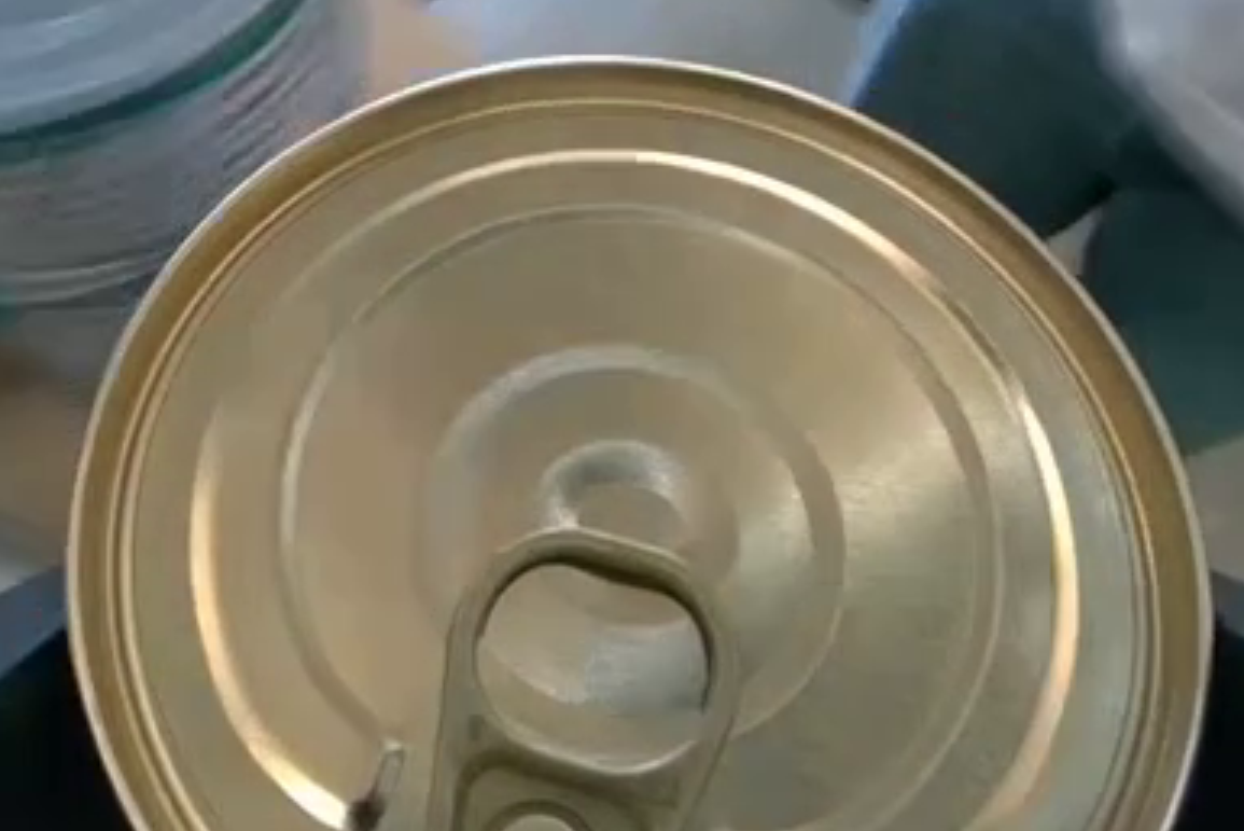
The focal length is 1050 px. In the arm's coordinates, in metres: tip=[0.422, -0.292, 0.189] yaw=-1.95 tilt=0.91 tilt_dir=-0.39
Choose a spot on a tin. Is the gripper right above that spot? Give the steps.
Tin: pixel (638, 583)
Spot straight below the gripper: (633, 572)
Offset right in the image ≈ -0.003 m
Offset up in the image ≈ -0.012 m
Image right, in the arm's axes = (cos(yaw), sin(yaw)) = (cos(-1.95), sin(-1.95)) = (-0.370, -0.929)
Image up, in the arm's axes = (-sin(yaw), cos(yaw)) = (0.929, -0.370)
Move = offset right × image right + offset up × image up = -0.003 × (-0.370, -0.929) + (-0.012) × (0.929, -0.370) = (-0.010, 0.007) m
Goal = tip + move = (0.422, -0.292) + (-0.010, 0.007) = (0.412, -0.285) m
Distance to move = √((-0.010)² + 0.007²) = 0.012 m
Lined up (within 0.02 m)? 0.012 < 0.02, so yes
